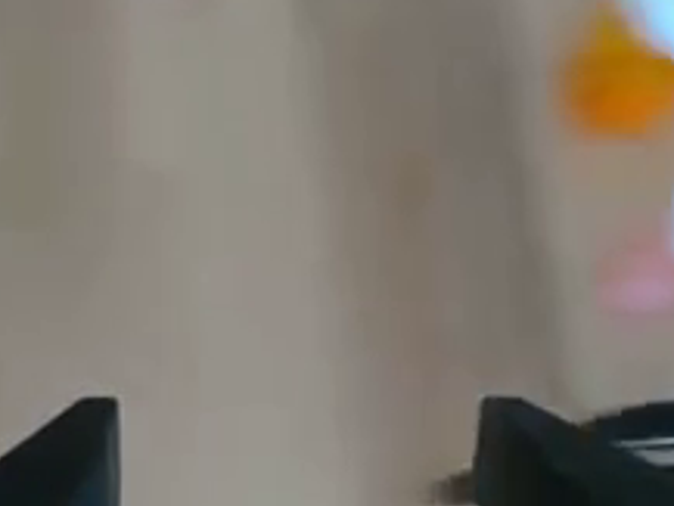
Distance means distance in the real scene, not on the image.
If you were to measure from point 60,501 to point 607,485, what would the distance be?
4.4cm

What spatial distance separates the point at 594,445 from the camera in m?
0.094

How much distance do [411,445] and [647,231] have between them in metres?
0.159

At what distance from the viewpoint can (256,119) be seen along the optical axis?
0.512 meters

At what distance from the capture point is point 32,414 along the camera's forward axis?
436 millimetres

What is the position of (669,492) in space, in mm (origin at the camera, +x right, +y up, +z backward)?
(26, -19, -85)

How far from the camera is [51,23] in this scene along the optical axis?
0.503 meters

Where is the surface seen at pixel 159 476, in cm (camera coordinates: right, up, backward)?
(-8.0, -10.0, -44.1)

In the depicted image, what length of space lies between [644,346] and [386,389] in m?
0.152

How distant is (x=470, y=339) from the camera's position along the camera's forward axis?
499 mm

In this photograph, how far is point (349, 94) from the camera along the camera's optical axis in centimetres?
52.9

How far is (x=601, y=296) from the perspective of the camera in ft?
1.180

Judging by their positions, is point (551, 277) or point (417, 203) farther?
point (417, 203)

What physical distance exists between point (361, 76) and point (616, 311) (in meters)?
0.225

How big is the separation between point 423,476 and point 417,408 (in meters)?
0.032

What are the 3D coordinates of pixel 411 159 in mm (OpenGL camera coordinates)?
(36, 47, -525)

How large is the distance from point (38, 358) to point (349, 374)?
0.474ft

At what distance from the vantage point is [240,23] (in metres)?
0.529

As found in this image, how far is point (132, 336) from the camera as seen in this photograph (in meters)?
0.459
